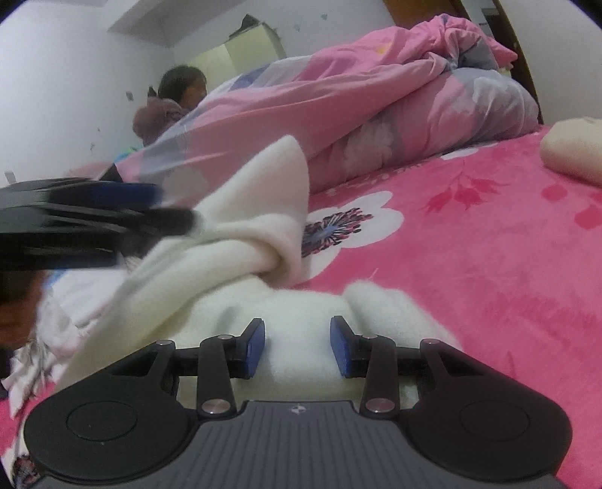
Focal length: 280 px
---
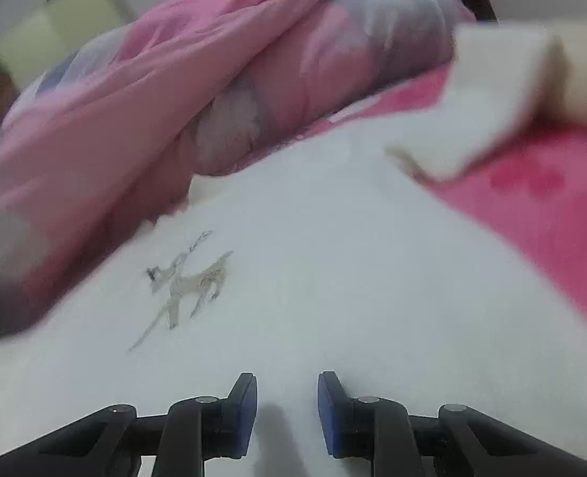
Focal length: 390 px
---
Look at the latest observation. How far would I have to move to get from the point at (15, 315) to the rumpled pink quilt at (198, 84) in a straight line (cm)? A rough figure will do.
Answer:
50 centimeters
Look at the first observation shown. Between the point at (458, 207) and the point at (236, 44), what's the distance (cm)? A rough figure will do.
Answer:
225 centimeters
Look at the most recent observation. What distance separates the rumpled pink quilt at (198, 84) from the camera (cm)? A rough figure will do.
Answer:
53 centimeters
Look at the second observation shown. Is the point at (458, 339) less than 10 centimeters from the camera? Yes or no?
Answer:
no
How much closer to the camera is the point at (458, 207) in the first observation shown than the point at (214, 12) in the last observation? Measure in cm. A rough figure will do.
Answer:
23 centimeters
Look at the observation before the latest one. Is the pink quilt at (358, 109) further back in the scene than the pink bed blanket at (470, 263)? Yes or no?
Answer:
yes
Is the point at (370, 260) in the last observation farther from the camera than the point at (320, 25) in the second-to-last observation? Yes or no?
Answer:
no
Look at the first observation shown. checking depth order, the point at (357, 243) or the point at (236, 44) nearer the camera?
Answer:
the point at (357, 243)
